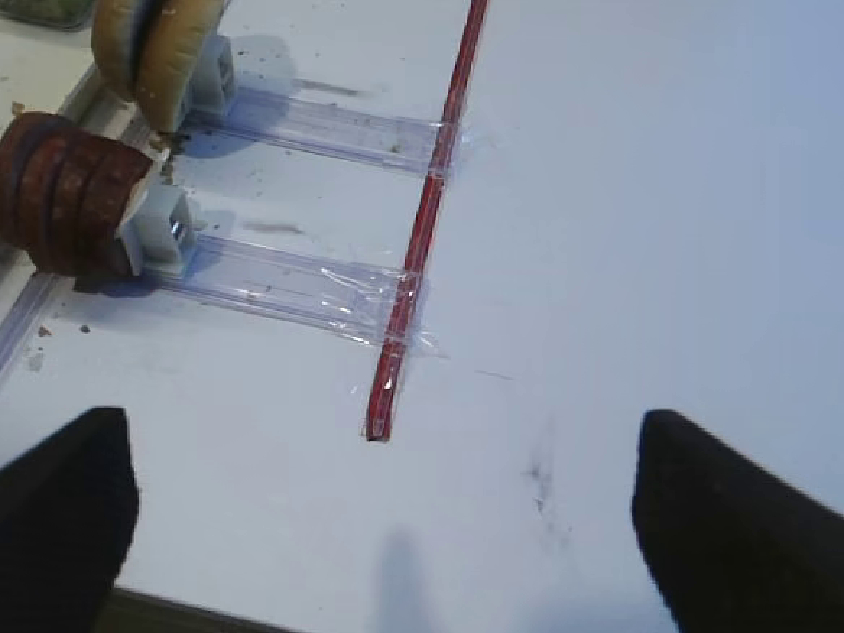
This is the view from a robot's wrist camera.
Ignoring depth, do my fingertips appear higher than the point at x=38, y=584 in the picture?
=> Yes.
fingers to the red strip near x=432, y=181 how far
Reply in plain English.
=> Around 10.6 inches, I'd say.
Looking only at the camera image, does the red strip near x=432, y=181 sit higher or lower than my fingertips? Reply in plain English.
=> The red strip near x=432, y=181 is higher in the camera image.
